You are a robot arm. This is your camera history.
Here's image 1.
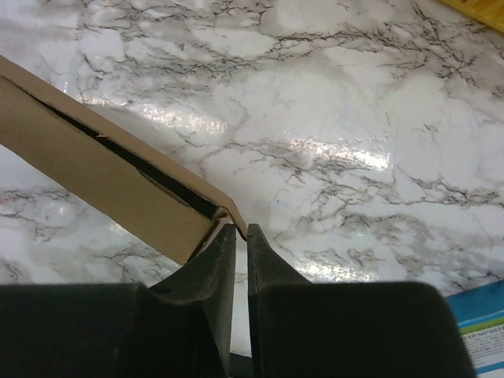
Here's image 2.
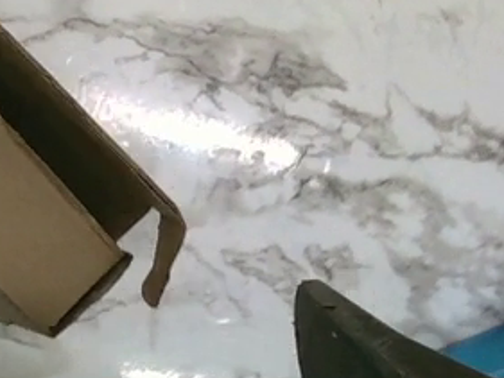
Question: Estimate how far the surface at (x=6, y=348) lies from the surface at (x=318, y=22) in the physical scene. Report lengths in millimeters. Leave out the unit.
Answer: 208

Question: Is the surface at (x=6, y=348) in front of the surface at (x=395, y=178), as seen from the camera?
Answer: Yep.

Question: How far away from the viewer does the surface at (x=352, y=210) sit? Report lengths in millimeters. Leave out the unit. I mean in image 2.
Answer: 350

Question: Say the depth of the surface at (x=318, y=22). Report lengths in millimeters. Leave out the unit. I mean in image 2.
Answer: 343

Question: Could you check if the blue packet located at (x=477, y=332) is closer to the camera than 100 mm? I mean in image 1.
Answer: Nope.

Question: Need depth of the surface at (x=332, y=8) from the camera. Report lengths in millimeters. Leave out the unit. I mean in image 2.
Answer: 345

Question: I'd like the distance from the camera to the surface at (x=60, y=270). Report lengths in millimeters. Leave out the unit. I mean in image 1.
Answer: 301

